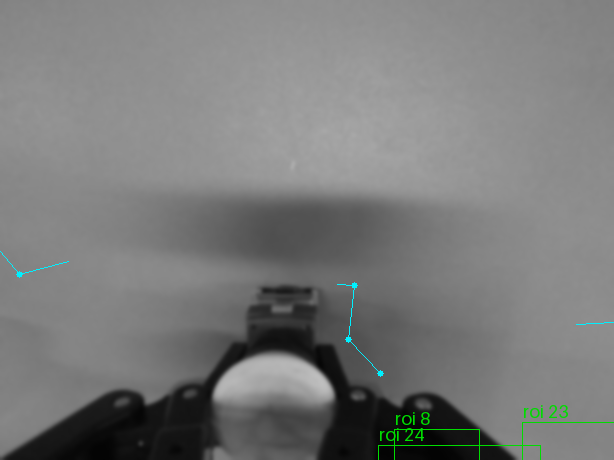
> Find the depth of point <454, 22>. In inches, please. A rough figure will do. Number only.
6
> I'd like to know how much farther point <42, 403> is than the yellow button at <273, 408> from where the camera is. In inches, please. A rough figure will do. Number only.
4
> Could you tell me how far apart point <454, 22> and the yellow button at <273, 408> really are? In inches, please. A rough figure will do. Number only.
7
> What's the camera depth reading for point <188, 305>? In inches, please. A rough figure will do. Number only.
7
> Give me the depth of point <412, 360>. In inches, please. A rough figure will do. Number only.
7
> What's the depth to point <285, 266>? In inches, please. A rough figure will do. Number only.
7
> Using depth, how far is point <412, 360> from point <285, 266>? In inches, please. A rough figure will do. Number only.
3
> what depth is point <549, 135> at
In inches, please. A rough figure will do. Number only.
6
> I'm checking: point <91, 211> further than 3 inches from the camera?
Yes
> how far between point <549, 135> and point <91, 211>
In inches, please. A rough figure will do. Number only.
9
